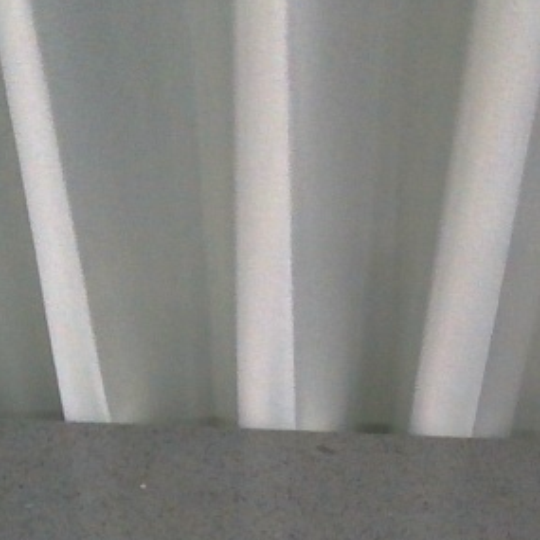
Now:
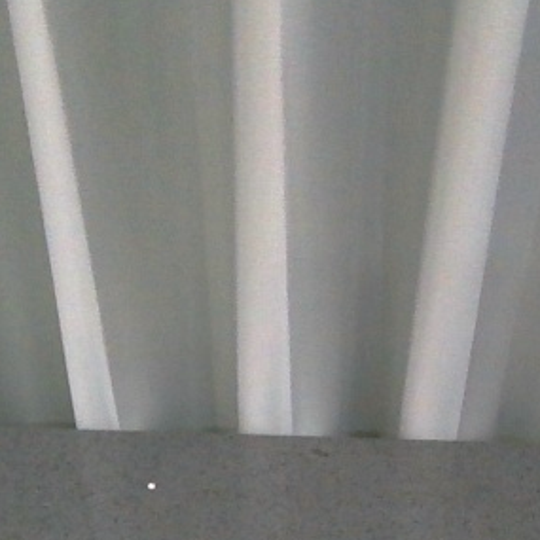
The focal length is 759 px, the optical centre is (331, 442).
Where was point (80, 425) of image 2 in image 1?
[68, 416]
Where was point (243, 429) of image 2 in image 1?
[243, 422]
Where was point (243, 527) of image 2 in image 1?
[241, 534]
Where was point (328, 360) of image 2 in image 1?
[335, 351]
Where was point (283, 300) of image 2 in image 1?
[286, 286]
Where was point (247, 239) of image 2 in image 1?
[248, 219]
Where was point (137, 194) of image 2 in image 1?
[128, 168]
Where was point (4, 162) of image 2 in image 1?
out of view
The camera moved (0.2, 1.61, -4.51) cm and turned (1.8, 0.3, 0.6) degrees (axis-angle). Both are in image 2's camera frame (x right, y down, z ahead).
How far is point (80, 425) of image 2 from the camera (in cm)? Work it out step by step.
Match in image 1: (68, 416)
Lens distortion: small
With the camera's turn undone = (68, 416) rotated by (-1.8, -0.3, -0.6) degrees = (64, 443)
Disparity in y = 443 - 425 = 18 px
Pixels from centre = 443 - 442 = 1 px
Depth = (focal length * move down - pixels from centre * move ahead) / disparity = (759 * 1.61 - 1 * (-4.51)) / 18 = (1221.99 - (-4.51)) / 18 = 1226.5 / 18 = 68.1 cm
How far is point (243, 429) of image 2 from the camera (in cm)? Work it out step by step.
Match in image 1: (243, 422)
Lens distortion: small
With the camera's turn undone = (243, 422) rotated by (-1.8, -0.3, -0.6) degrees = (239, 447)
Disparity in y = 447 - 429 = 18 px
Pixels from centre = 447 - 442 = 5 px
Depth = (focal length * move down - pixels from centre * move ahead) / disparity = (759 * 1.61 - 5 * (-4.51)) / 18 = (1221.99 - (-22.55)) / 18 = 1244.54 / 18 = 69.1 cm
